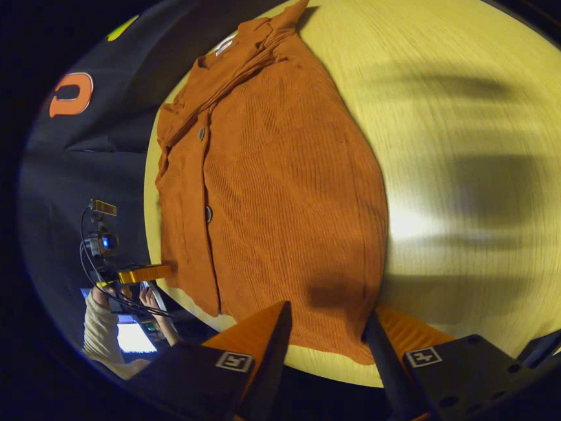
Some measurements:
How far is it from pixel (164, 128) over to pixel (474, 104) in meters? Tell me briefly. Around 0.488 meters.
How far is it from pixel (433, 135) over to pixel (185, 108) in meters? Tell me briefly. Around 0.451 meters.
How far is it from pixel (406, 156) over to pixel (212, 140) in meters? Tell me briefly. Around 0.238 meters.
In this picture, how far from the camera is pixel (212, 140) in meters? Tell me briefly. It's 0.258 meters away.
